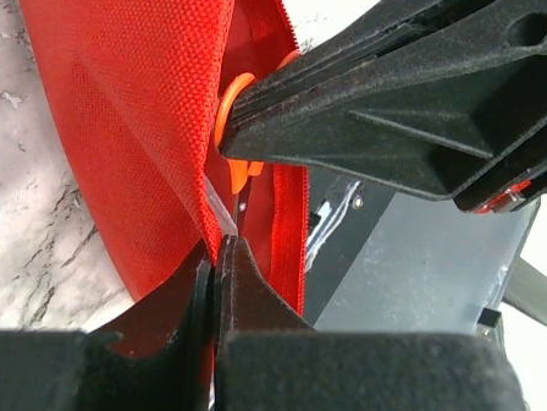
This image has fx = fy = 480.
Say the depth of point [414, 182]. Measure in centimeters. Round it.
Measured from the camera, point [414, 182] is 16 cm away.
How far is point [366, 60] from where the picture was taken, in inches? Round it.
Point [366, 60] lies at roughly 5 in from the camera.
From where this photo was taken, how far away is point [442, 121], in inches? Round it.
From where the picture was taken, point [442, 121] is about 6 in away.
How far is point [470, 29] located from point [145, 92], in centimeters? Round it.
The segment joining point [470, 29] and point [145, 92] has a length of 8 cm.
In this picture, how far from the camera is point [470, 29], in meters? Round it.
The depth of point [470, 29] is 0.12 m.
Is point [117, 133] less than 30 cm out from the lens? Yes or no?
Yes.
